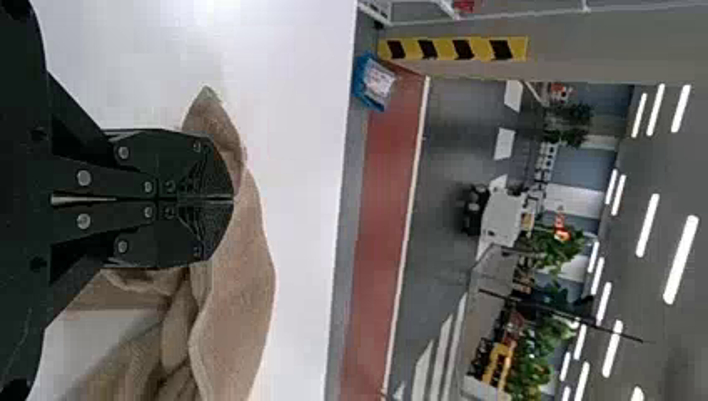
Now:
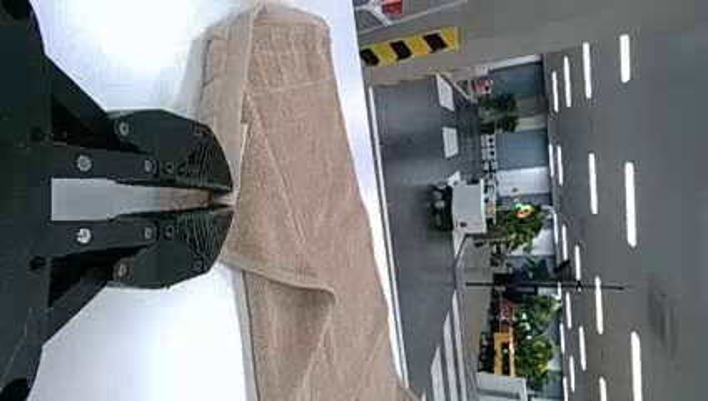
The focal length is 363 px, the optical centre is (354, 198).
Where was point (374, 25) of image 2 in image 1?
[439, 18]
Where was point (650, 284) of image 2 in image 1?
[673, 348]
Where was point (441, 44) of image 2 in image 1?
[507, 53]
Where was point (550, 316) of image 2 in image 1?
[558, 343]
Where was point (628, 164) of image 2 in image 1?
[692, 218]
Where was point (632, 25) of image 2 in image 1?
out of view
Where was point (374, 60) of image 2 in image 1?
[433, 55]
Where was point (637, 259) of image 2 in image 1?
[667, 319]
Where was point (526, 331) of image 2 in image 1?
[530, 349]
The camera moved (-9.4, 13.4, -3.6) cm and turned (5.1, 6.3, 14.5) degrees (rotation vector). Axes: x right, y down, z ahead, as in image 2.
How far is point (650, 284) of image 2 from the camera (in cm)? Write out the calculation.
In image 1: (673, 348)
Lens distortion: small
With the camera's turn undone = (673, 348) rotated by (-5.1, -6.3, -14.5) degrees = (645, 295)
Disparity in y = 295 − 284 = 11 px
Pixels from centre = 295 − 198 = 97 px
Depth = (focal length × move down − pixels from centre × move ahead) ÷ disparity = (363 × 13.4 − 97 × (-3.6)) ÷ 11 = (4864.2 − (-349.2)) ÷ 11 = 5213.4 ÷ 11 = 473.9 cm
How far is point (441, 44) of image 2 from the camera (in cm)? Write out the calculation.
In image 1: (507, 53)
Lens distortion: small
With the camera's turn undone = (507, 53) rotated by (-5.1, -6.3, -14.5) degrees = (424, 67)
Disparity in y = 67 − 44 = 23 px
Pixels from centre = 67 − 198 = -131 px
Depth = (focal length × move down − pixels from centre × move ahead) ÷ disparity = (363 × 13.4 − (-131) × (-3.6)) ÷ 23 = (4864.2 − 471.6) ÷ 23 = 4392.6 ÷ 23 = 191.0 cm
